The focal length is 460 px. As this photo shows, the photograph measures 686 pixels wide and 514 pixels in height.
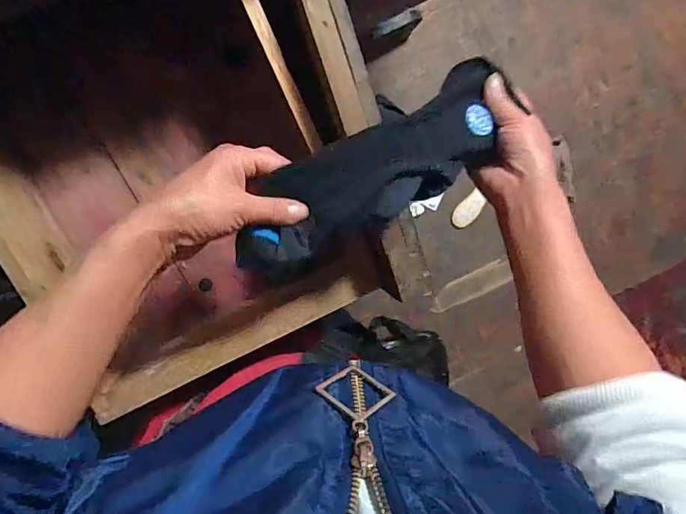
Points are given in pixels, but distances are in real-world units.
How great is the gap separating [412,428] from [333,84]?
0.28 m

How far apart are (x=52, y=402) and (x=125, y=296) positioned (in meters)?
0.07

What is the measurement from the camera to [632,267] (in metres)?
1.28

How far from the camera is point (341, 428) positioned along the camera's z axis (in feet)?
0.68

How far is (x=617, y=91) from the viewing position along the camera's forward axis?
1246 mm

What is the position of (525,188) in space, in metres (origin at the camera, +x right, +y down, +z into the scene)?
(0.149, -0.055, 0.376)

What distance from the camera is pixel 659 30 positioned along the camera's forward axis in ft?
4.20

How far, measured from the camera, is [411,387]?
0.25m

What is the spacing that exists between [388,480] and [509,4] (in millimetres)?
1337

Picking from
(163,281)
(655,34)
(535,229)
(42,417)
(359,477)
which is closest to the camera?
(359,477)

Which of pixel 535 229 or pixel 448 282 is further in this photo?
pixel 448 282

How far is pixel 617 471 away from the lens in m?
0.26

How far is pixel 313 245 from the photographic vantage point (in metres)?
0.36

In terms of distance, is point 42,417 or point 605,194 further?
point 605,194

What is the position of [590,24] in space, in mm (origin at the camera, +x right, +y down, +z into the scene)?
(670, -626, 1269)

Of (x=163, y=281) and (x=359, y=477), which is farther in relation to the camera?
(x=163, y=281)

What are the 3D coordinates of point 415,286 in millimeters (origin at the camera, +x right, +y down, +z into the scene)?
(64, 27, 405)

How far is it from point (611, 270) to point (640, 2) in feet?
2.38

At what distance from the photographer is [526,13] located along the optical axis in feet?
3.75

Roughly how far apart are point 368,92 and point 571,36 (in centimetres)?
102.7

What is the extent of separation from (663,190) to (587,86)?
0.36m

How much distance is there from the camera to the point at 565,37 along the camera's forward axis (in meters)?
1.15

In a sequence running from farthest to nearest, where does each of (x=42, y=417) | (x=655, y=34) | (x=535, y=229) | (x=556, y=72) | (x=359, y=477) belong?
(x=655, y=34) → (x=556, y=72) → (x=535, y=229) → (x=42, y=417) → (x=359, y=477)
